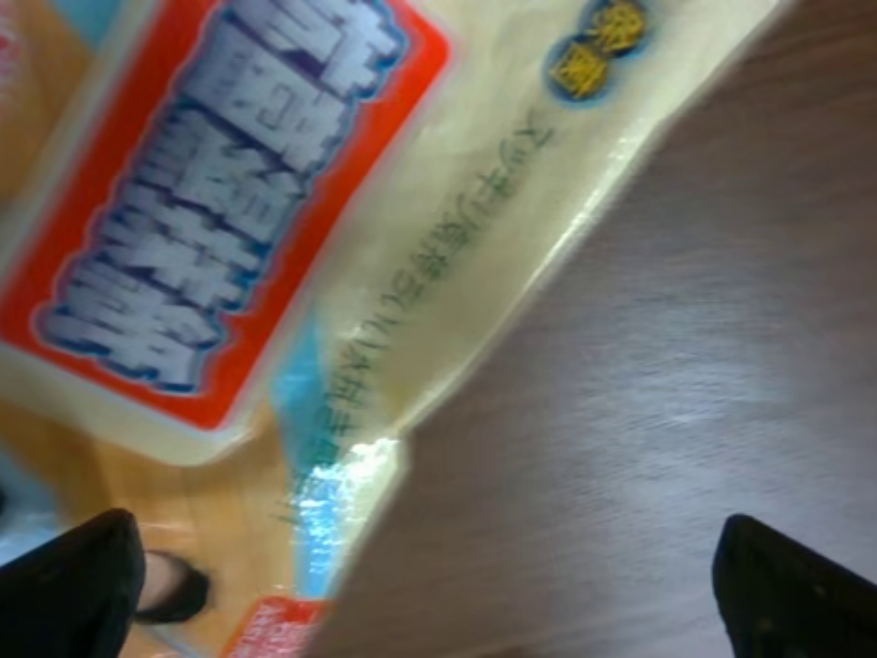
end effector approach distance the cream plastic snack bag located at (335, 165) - 6 centimetres
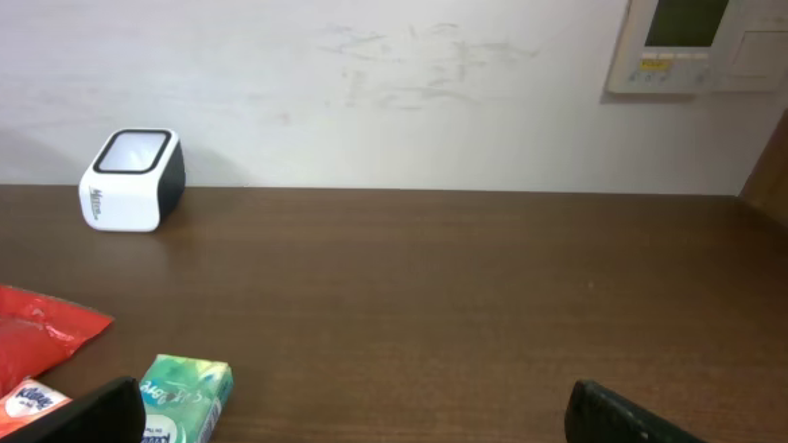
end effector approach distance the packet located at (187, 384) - 14 centimetres
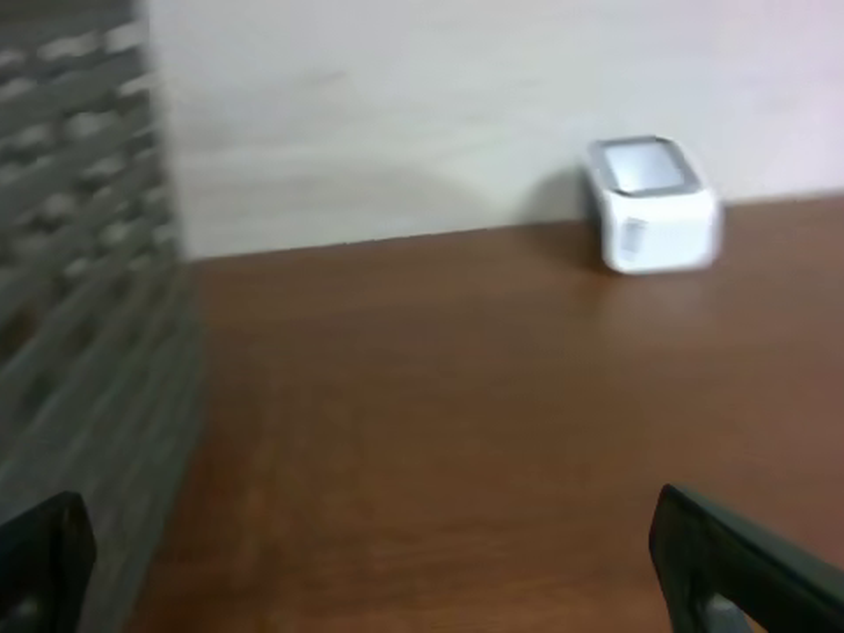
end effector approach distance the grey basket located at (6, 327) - 8 centimetres
